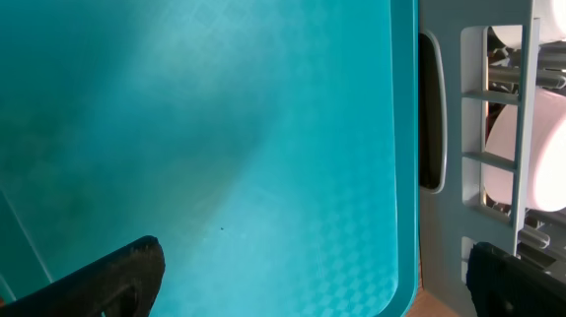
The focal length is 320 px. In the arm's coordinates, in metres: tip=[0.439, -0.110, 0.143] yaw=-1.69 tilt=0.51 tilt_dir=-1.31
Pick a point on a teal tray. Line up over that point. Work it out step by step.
Teal tray: pixel (209, 79)
Spot straight below the gripper: (216, 138)
Offset right in the picture ≈ -0.002 m
Offset up in the picture ≈ 0.040 m
Picture right, in the arm's axes = (cos(yaw), sin(yaw)) = (cos(-1.69), sin(-1.69)) = (-0.119, -0.993)
Picture up, in the arm's axes = (-sin(yaw), cos(yaw)) = (0.993, -0.119)
Move = offset right · picture right + offset up · picture up = -0.002 · (-0.119, -0.993) + 0.040 · (0.993, -0.119) = (0.040, -0.003) m
Goal = tip + move = (0.439, -0.110) + (0.040, -0.003) = (0.479, -0.113) m
Length of the move = √(0.040² + (-0.003)²) = 0.040 m
Already lined up (within 0.02 m)? 0.040 ≥ 0.02, so no
